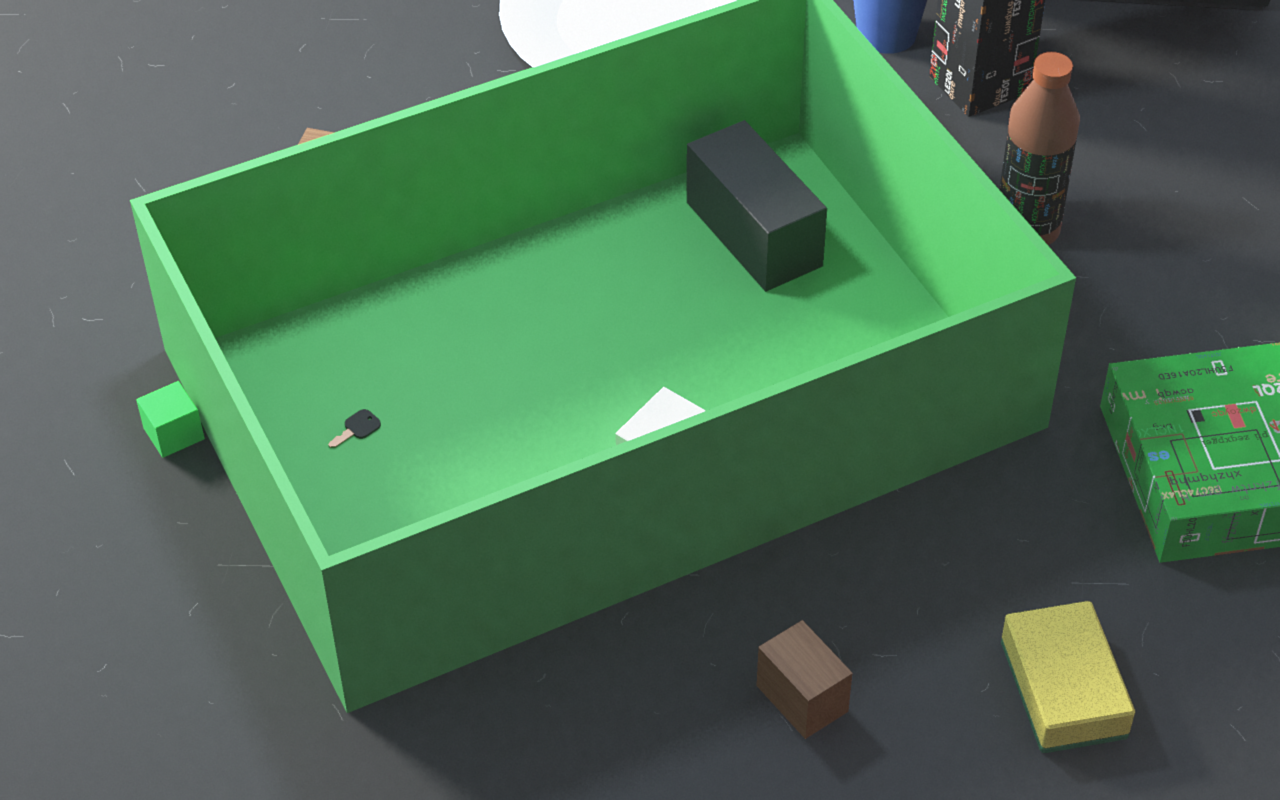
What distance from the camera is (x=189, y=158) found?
6.868 feet

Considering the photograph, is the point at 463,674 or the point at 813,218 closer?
the point at 463,674

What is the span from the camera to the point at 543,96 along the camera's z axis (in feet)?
6.33

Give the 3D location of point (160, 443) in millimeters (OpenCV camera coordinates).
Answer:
(-376, 34, 1850)

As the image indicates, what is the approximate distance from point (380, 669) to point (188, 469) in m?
0.28

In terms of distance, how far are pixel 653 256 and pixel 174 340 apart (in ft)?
1.35

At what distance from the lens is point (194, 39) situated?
220.1 centimetres

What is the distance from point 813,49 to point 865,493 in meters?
0.42

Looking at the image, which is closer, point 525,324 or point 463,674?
point 463,674

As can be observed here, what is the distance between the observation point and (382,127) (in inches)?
73.61

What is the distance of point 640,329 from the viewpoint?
6.389 feet

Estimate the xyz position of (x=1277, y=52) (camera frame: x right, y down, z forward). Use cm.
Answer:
(58.9, -32.1, 217.7)

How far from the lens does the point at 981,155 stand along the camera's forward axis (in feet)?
6.85

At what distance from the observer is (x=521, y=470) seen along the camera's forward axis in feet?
6.06

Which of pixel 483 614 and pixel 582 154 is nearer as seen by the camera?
pixel 483 614

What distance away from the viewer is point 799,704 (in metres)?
1.67

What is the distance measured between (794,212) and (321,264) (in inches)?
15.42

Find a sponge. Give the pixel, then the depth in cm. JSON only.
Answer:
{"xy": [1067, 677], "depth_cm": 167.7}
